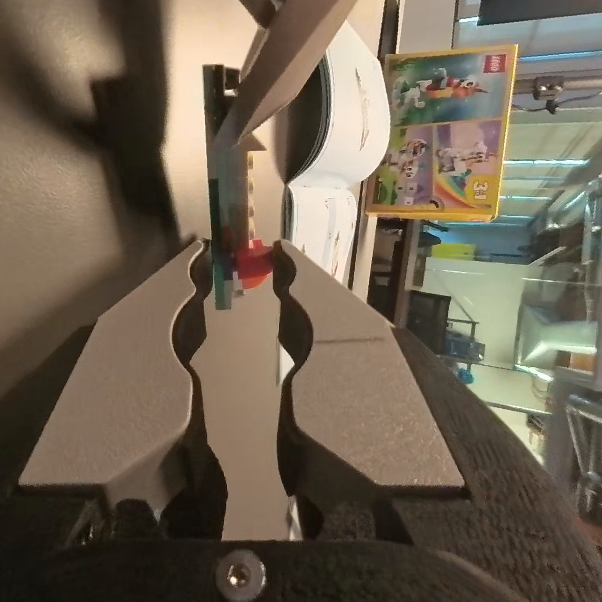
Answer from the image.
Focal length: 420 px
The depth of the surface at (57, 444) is 6.6 centimeters.
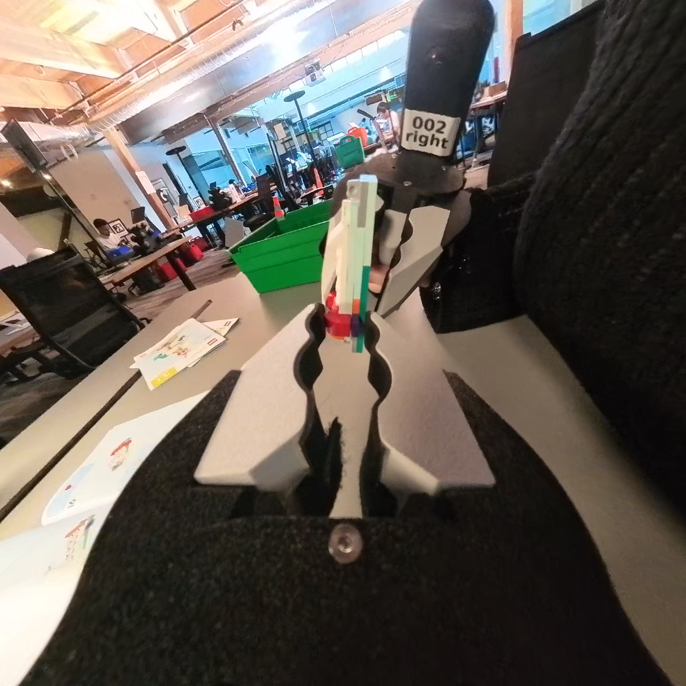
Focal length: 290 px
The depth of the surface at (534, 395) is 21.1 centimeters.
